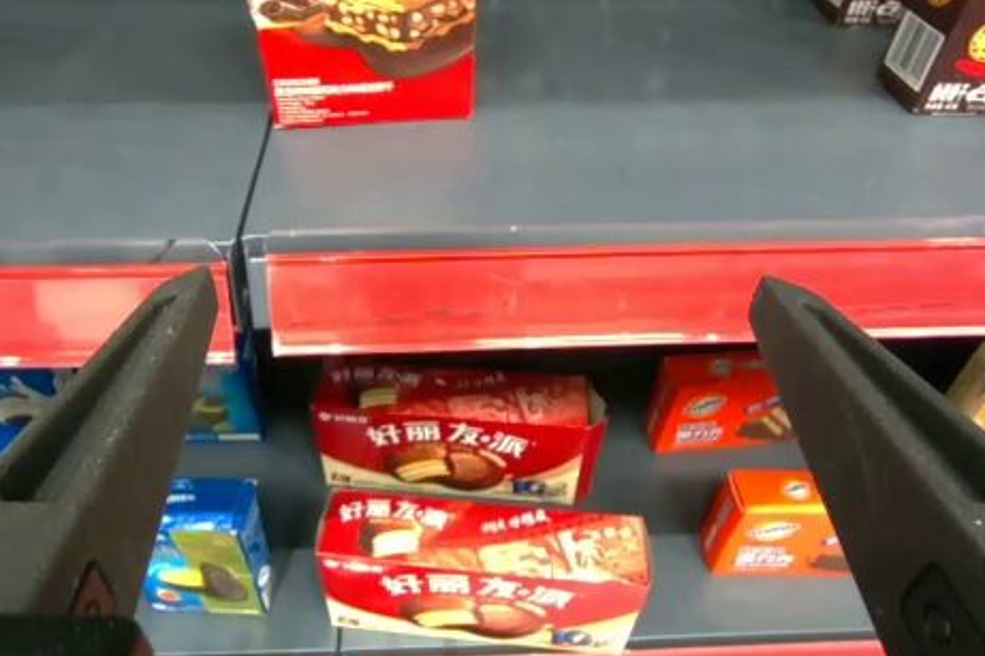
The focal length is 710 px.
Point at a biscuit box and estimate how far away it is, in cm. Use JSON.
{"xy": [511, 573], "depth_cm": 46.2}
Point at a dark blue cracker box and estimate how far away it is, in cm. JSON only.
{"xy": [212, 558], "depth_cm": 48.8}
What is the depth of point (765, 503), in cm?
51.6
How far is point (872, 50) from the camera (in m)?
0.385
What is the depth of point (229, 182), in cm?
28.5
